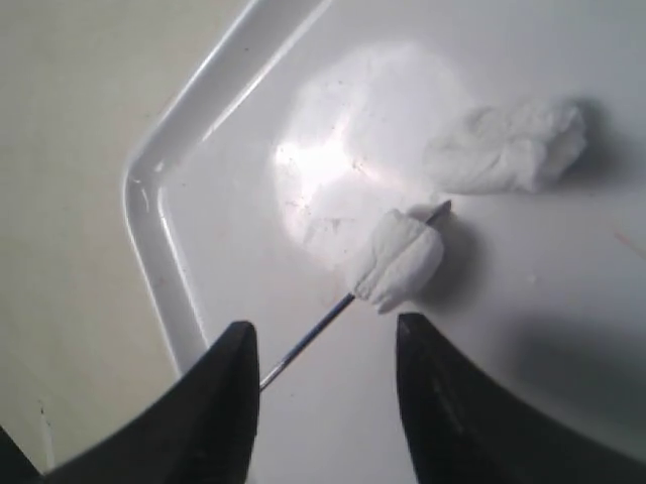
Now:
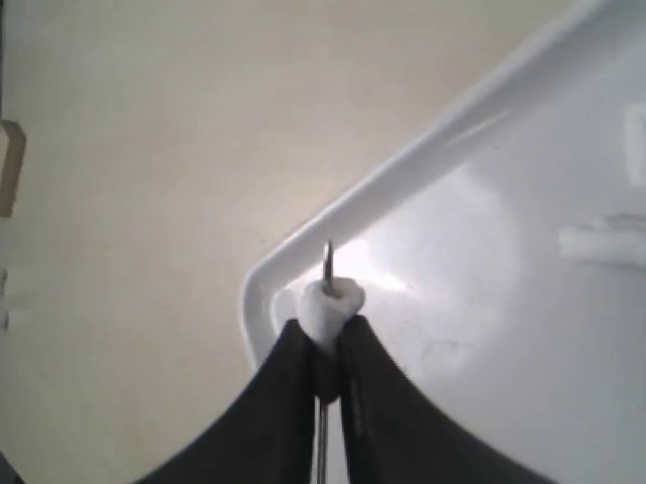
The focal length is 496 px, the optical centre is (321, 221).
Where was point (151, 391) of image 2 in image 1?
[70, 309]
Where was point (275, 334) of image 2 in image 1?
[167, 235]
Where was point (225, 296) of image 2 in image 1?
[118, 198]
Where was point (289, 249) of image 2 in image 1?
[164, 131]
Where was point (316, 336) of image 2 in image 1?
moved
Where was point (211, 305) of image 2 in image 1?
[107, 209]
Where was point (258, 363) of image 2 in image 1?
[148, 267]
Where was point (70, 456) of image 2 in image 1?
[15, 380]
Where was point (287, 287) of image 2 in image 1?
[171, 179]
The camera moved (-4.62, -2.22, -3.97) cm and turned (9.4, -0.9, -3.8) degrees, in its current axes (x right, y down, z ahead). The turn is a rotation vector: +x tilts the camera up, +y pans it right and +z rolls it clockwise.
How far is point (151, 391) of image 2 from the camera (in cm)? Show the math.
In image 1: (70, 309)
Lens distortion: small
With the camera's turn undone = (70, 309) rotated by (-9.4, 0.9, 3.8) degrees = (61, 378)
Shift in x = 61 - 151 = -90 px
Pixels from centre = 61 - 321 = -260 px
Depth = (focal length · move right - pixels from centre · move ahead) / shift = (496 · (-4.62) - (-260) · (-3.97)) / (-90) = (-2291.52 - 1032.2) / (-90) = -3323.72 / (-90) = 36.9 cm
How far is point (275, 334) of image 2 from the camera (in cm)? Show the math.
In image 1: (167, 235)
Lens distortion: small
With the camera's turn undone = (167, 235) rotated by (-9.4, 0.9, 3.8) degrees = (170, 307)
Shift in x = 170 - 275 = -105 px
Pixels from centre = 170 - 321 = -151 px
Depth = (focal length · move right - pixels from centre · move ahead) / shift = (496 · (-4.62) - (-151) · (-3.97)) / (-105) = (-2291.52 - 599.47) / (-105) = -2890.99 / (-105) = 27.5 cm
